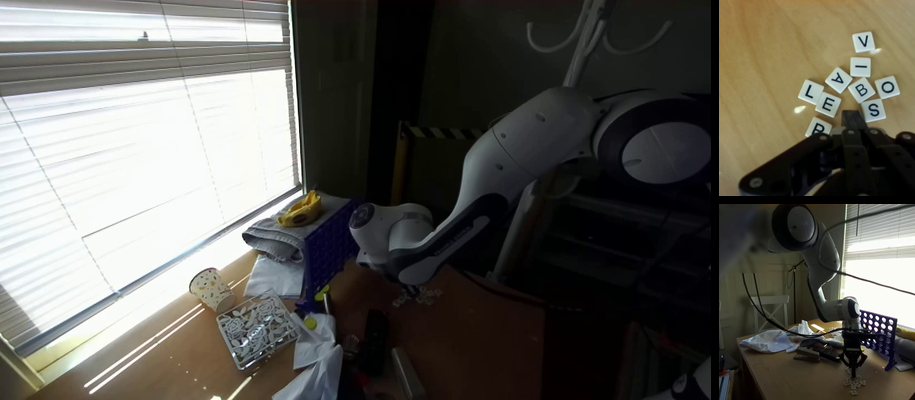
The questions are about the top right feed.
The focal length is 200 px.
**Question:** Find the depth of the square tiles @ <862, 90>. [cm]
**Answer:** ~18.2 cm

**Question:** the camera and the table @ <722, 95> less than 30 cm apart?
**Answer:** Yes

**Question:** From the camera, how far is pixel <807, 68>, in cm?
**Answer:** ~18.9 cm

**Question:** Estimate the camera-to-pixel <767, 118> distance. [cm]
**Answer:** ~18.0 cm

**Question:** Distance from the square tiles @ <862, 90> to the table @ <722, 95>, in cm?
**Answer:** ~12.8 cm

